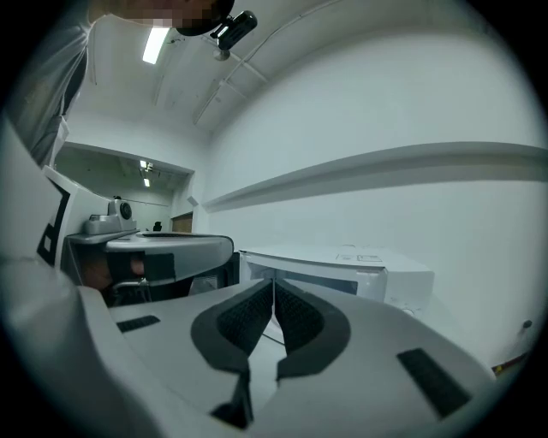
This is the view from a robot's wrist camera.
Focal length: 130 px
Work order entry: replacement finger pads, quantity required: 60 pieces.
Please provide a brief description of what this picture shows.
The picture is a fisheye view over a pale grey gripper with black finger pads, facing a white microwave-like appliance in a white-walled room, with another grey device on the left.
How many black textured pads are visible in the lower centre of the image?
There are two black textured pads in the lower centre.
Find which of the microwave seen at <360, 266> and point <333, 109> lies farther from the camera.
Point <333, 109>.
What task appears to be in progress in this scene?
Apparently, handling a microwave-like appliance with grippers
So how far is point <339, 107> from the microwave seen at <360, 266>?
939 mm.
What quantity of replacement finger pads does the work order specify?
The work order specifies 60 pieces.
